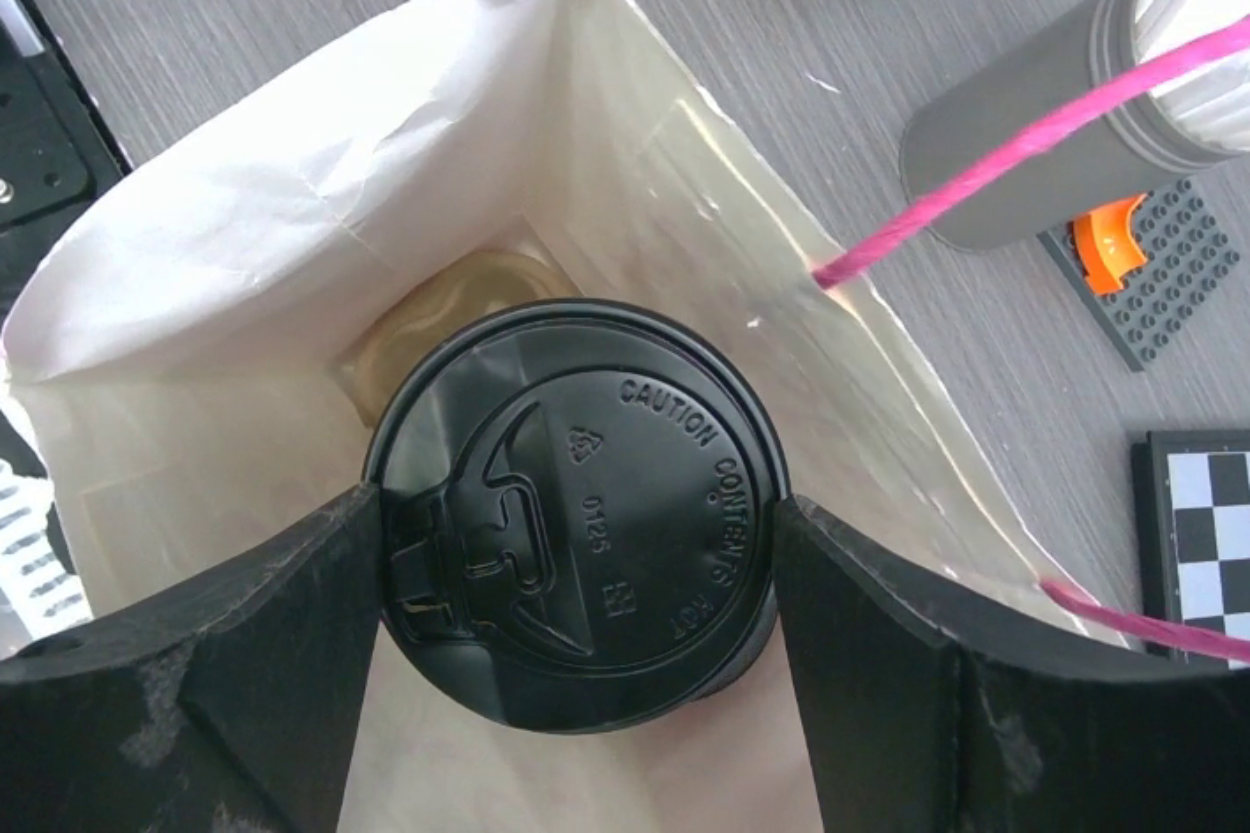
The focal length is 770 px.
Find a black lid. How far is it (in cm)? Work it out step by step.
Pixel: (576, 470)
Edge pixels: (551, 303), (613, 727)
Apparent size = √((613 - 551)² + (727 - 303)²) = 429 px
Real size ≈ 8.2 cm
Distance from the camera = focal length · real size / apparent size = 770 · 8.2 / 429 = 14.7 cm
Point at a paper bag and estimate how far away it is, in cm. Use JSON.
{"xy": [166, 281], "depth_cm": 13.2}
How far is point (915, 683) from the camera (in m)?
0.083
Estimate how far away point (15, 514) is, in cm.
33.3
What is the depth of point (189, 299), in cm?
13.7
